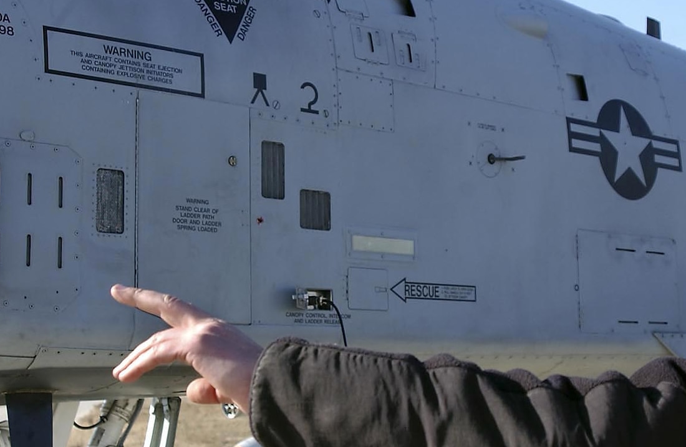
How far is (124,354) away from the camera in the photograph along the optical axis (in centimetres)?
444

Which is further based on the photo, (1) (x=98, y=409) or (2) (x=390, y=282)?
(1) (x=98, y=409)

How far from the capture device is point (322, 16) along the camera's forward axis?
533cm

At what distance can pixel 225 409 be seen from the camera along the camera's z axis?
17.5 ft

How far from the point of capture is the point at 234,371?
1511 mm

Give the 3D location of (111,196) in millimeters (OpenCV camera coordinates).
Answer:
(-984, -118, 4442)

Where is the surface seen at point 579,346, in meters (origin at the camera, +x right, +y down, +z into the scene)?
(1.38, 0.72, 6.01)

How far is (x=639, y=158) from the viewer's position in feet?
21.8

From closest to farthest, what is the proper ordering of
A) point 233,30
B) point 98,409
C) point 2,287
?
point 2,287 < point 233,30 < point 98,409

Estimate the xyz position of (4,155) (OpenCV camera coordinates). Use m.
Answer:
(-1.36, -0.27, 4.19)

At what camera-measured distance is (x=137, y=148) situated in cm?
453

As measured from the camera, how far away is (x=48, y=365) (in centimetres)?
431

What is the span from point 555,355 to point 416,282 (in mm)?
1148

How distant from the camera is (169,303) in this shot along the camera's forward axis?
169cm

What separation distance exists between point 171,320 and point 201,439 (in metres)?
29.2

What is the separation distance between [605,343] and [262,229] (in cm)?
245

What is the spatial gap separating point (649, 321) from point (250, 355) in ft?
17.7

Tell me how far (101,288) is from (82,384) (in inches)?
25.6

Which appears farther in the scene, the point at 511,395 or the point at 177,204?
the point at 177,204

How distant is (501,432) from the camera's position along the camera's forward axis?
4.36 feet

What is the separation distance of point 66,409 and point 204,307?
4.82 ft

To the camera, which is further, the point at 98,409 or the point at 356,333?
the point at 98,409

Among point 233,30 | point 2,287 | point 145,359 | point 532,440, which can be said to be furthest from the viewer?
point 233,30
